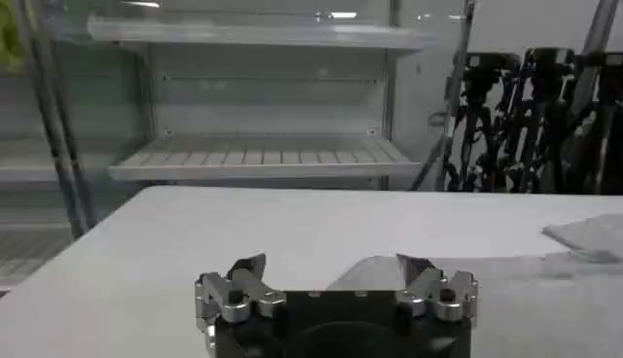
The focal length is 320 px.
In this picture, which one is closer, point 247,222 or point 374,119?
point 247,222

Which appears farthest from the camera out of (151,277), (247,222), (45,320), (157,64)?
(157,64)

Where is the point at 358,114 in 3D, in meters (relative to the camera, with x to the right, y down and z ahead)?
(0.186, -0.277, 1.290)

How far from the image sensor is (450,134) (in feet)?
2.81

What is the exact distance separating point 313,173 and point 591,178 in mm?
1053

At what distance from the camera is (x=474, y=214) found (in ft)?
1.73

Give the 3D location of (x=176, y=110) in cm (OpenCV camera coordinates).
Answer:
(-51.1, -27.4, 120.5)

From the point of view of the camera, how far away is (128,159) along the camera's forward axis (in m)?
0.98

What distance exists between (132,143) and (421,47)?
0.98 metres

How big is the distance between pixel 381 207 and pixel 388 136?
77.8 centimetres

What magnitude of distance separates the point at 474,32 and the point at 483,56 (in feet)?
1.69

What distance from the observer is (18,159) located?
0.95m

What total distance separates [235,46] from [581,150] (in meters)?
1.43

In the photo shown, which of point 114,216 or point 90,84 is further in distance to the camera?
point 90,84

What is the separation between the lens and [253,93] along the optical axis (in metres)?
1.22

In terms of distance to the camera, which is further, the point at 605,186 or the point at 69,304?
the point at 605,186

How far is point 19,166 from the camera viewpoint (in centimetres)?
88.5

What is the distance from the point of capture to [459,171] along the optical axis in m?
1.13

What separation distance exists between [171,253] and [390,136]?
3.342ft

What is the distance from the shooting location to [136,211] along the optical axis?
510mm

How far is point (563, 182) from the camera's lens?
1.27 m

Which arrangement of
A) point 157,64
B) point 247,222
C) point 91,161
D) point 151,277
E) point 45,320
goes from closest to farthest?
point 45,320 < point 151,277 < point 247,222 < point 91,161 < point 157,64

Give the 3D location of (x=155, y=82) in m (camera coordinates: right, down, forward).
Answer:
(-0.573, -0.369, 1.165)
